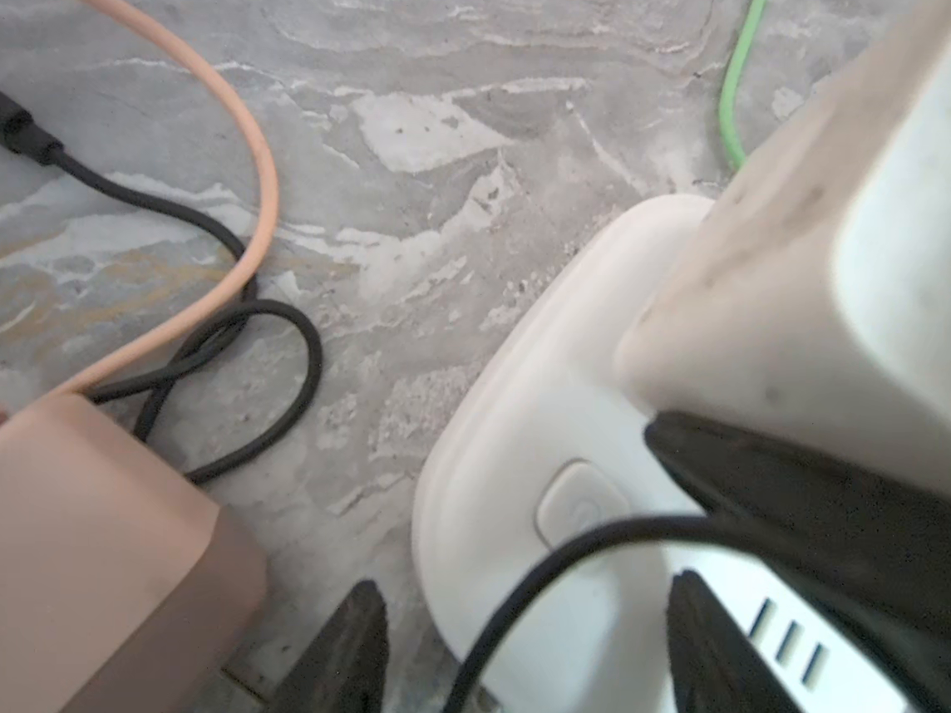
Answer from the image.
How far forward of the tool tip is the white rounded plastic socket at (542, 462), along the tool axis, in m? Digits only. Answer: 0.014
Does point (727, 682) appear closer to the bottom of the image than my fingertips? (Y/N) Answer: Y
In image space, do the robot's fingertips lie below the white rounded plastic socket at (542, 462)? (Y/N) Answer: Y
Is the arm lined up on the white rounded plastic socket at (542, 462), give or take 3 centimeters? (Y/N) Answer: Y
